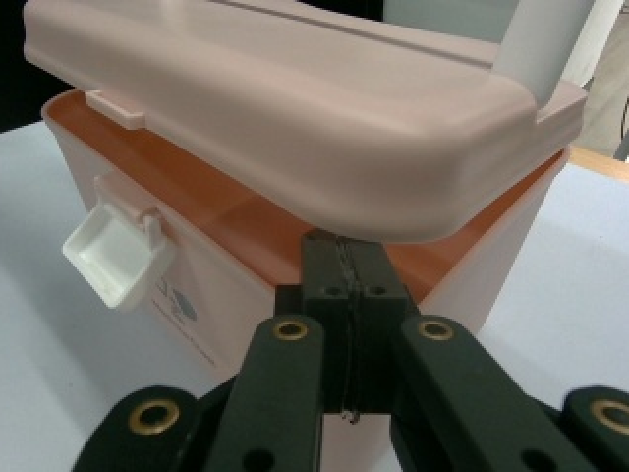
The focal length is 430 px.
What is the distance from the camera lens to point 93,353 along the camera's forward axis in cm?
24.9

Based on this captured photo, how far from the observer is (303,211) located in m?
0.083

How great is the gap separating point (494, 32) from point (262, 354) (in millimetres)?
1799

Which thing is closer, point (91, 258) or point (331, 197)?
point (331, 197)

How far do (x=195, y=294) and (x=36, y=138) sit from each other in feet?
1.286

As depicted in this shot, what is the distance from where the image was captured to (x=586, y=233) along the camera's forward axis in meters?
0.337

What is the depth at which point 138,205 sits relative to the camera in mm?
148

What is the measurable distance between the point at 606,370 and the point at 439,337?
23.6 cm

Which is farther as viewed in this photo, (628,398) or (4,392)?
(4,392)

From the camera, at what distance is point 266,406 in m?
0.055

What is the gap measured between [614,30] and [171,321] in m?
3.544

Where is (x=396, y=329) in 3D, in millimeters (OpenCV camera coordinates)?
(14, 16, 74)

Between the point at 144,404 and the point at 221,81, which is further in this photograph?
the point at 221,81

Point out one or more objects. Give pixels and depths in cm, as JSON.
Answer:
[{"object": "white latch", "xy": [120, 248], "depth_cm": 15.8}]

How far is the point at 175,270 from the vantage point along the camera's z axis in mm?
171

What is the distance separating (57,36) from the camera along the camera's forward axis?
0.159 metres

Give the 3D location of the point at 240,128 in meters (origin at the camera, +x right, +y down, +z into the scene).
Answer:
(-0.015, -0.022, 0.087)

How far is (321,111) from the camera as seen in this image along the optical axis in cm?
7.5
